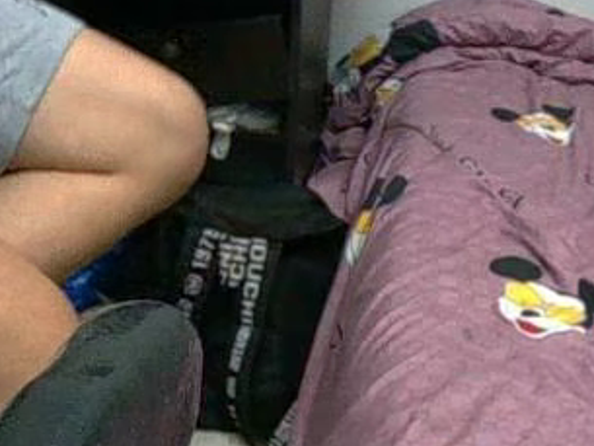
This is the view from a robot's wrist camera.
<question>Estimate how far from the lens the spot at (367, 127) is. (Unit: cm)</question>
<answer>134.5 centimeters</answer>
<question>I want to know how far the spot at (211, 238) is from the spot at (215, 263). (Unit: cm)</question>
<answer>3.5 centimeters</answer>
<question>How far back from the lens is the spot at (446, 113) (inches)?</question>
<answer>44.7 inches</answer>
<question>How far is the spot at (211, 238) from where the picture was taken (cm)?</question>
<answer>109.2 centimeters</answer>
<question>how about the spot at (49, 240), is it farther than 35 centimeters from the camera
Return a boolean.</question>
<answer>true</answer>
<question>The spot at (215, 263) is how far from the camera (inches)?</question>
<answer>43.1 inches</answer>
